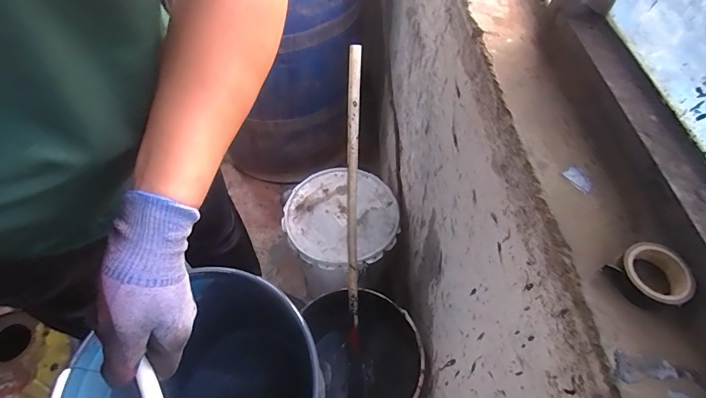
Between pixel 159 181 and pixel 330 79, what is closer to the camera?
pixel 159 181

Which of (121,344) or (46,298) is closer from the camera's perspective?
(121,344)

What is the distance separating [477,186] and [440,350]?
385mm

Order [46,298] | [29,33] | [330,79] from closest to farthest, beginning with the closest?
1. [29,33]
2. [46,298]
3. [330,79]

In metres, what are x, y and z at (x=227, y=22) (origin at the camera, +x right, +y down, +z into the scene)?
(-0.101, -0.142, 0.316)

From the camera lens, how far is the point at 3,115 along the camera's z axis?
22.9cm

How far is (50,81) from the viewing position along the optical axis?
236mm

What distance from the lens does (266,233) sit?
1.346m

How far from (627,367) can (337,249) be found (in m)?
0.695

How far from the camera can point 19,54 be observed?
216 millimetres

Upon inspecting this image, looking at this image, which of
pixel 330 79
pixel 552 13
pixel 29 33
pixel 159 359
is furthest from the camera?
pixel 330 79

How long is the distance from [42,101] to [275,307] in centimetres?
62.3

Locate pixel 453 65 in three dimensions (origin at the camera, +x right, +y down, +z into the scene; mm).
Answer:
(152, -203, 598)

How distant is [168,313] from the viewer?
0.309 meters

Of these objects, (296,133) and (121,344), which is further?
(296,133)

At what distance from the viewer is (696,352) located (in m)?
0.284

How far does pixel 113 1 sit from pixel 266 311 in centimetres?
65.3

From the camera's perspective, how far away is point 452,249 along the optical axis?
2.098 ft

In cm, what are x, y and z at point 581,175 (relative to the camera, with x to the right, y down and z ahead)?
(21.6, -2.2, 37.3)

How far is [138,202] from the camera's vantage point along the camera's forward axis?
0.312 metres

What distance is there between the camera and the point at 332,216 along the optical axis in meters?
1.004

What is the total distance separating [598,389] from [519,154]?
21.3 cm

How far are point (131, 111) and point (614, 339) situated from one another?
402 mm
